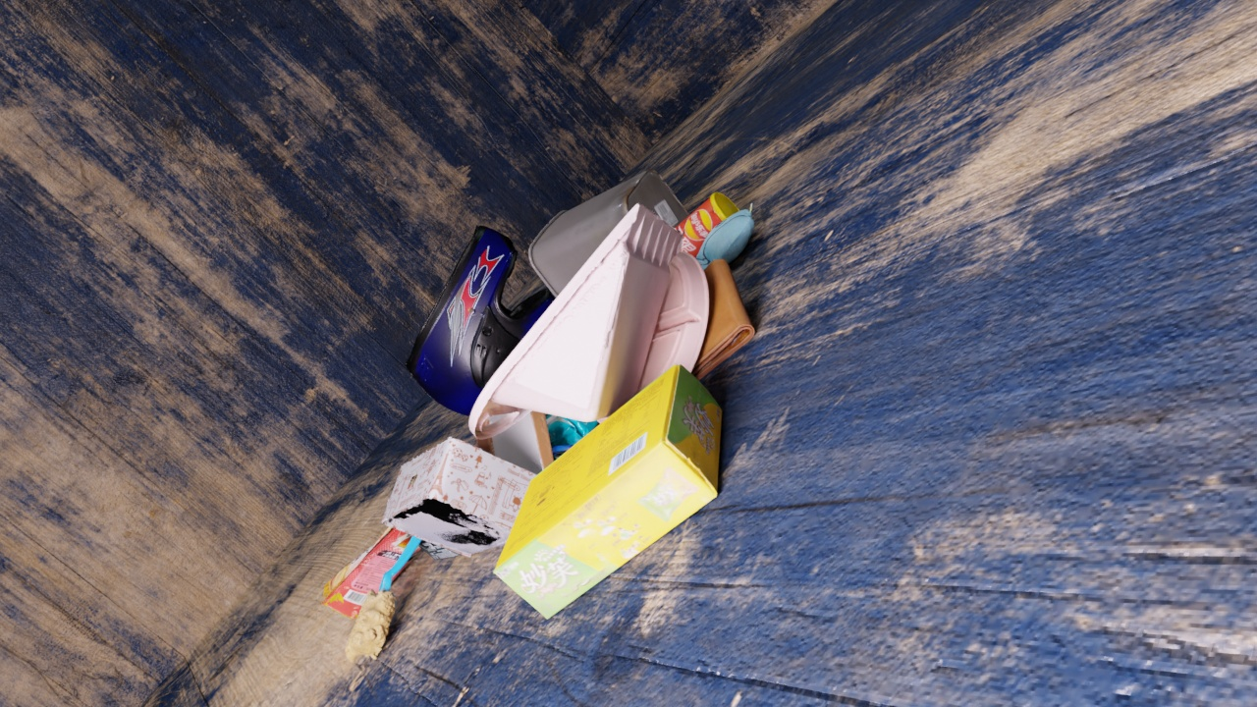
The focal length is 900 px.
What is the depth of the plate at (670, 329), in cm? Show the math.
Edges: (680, 252), (642, 388)
Real size ≈ 16.5 cm
Size in the image = √((680 − 642)² + (388 − 252)²) = 141 px
Distance = focal length × real size / size in the image = 900 × 16.5 / 141 = 105.3 cm
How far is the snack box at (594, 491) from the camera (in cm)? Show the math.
Edges: (502, 581), (720, 409)
Real size ≈ 25.3 cm
Size in the image = √((720 − 502)² + (581 − 409)²) = 278 px
Distance = focal length × real size / size in the image = 900 × 25.3 / 278 = 81.9 cm
